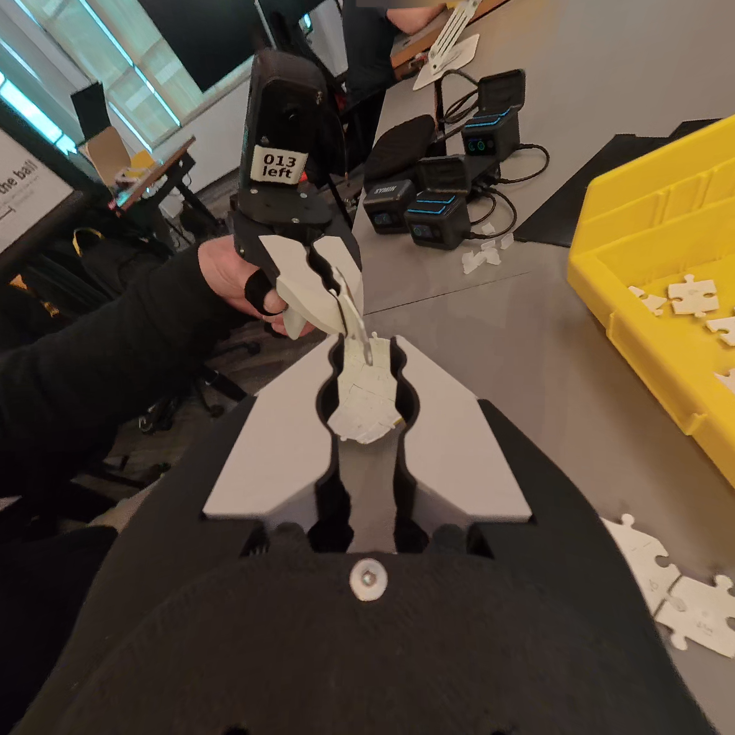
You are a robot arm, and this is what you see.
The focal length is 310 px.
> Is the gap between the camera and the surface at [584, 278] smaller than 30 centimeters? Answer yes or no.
Yes
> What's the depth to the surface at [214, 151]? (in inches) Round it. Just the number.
172
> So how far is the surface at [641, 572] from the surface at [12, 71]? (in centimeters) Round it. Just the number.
665
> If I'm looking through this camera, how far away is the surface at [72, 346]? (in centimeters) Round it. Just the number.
30
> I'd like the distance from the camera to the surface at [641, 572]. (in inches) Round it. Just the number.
6
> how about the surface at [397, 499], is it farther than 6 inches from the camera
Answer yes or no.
No
